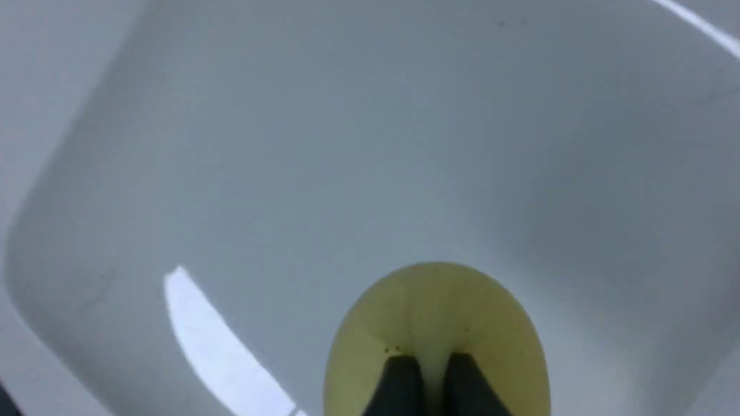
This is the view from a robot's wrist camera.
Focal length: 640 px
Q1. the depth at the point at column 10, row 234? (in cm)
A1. 30.4 cm.

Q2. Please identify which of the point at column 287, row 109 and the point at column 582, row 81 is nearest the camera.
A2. The point at column 582, row 81.

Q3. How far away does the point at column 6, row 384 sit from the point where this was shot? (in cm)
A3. 29.1 cm.

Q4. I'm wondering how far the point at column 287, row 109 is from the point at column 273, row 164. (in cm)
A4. 2.3 cm.

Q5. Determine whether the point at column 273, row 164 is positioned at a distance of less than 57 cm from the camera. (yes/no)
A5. Yes.

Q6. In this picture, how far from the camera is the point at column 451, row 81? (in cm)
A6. 23.6 cm.

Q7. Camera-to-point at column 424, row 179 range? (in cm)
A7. 23.3 cm.

